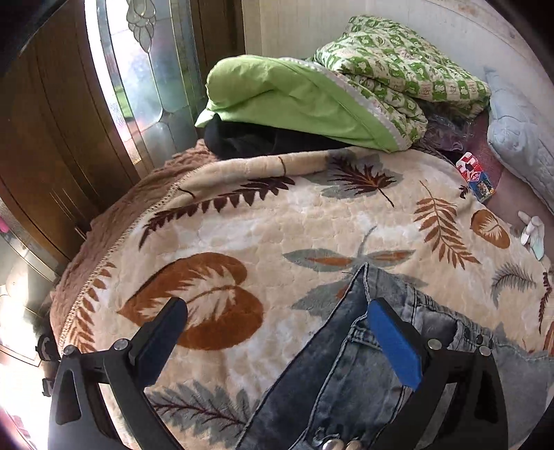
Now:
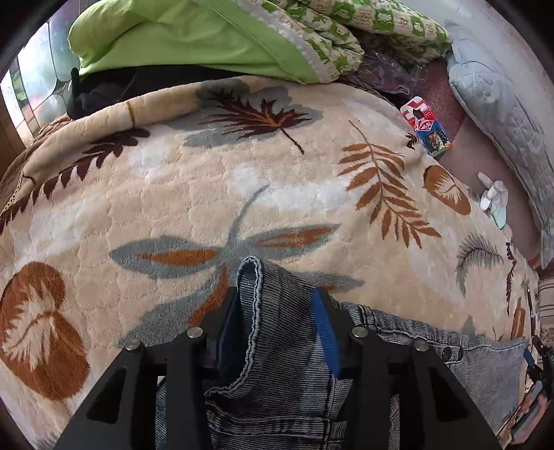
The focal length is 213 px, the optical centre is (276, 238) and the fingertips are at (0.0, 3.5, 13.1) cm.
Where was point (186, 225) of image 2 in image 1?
[333, 244]
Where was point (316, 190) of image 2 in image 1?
[402, 230]
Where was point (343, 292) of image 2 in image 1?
[417, 287]
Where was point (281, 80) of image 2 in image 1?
[375, 149]
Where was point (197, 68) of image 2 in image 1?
[320, 137]
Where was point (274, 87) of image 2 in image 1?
[371, 155]
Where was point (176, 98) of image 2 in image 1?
[313, 160]
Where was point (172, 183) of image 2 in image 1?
[322, 219]
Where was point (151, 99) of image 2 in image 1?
[296, 158]
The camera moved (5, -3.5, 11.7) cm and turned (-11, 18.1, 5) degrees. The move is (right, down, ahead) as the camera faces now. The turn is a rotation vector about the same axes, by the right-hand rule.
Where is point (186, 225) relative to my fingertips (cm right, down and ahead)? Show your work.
Match in image 1: (333, 244)
Lens distortion: too large to triangulate
Depth by eye ≈ 13.9 cm
Right of the camera ≈ -6.3 cm
Down from the camera ≈ -0.9 cm
Offset = (right, down, depth) - fingertips = (-6.3, -0.9, 13.9) - (0.0, 3.5, 13.1) = (-6.3, -4.4, 0.8) cm
If I closed now, would that point be between the fingertips? no
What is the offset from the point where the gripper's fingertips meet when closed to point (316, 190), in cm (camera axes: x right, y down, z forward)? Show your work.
Match in image 1: (402, 230)
Lens distortion: too large to triangulate
Depth by eye ≈ 17.4 cm
Right of the camera ≈ 3.4 cm
Down from the camera ≈ -4.0 cm
Offset = (right, down, depth) - fingertips = (3.4, -4.0, 17.4) - (0.0, 3.5, 13.1) = (3.4, -7.5, 4.3) cm
If I closed now, would that point be between the fingertips? no
